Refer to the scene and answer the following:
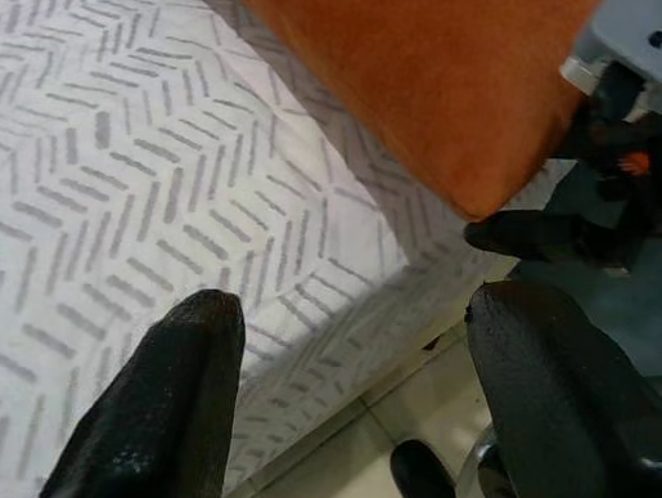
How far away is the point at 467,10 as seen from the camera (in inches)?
10.81

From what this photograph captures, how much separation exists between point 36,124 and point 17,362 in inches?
6.34

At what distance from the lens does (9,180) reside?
31.0cm

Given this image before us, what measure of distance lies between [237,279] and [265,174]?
0.075 m

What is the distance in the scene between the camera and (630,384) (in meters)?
0.065

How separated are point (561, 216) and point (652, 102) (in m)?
0.065

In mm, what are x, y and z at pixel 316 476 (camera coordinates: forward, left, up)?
(698, 19, -309)

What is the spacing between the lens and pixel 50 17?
0.390 m

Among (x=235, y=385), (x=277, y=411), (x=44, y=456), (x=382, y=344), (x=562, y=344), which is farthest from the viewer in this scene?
(x=382, y=344)

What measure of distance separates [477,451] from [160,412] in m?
0.414

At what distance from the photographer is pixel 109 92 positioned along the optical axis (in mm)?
355

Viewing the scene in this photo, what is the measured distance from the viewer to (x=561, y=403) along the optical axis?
0.067 m

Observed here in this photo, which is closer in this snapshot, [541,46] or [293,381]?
[541,46]

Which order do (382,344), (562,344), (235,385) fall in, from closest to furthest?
1. (562,344)
2. (235,385)
3. (382,344)

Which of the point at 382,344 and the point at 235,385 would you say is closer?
the point at 235,385

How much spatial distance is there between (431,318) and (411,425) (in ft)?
1.100

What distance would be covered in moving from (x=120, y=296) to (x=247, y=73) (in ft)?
0.613

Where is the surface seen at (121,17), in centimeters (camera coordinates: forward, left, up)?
(39.6, 15.9, 17.6)

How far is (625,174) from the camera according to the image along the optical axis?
0.228 m

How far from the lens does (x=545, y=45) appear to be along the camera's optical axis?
0.267m

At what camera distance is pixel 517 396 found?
3.19 inches

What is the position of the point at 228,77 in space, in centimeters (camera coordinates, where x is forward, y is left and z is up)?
(37.3, 7.3, 12.1)

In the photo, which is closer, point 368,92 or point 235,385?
point 235,385
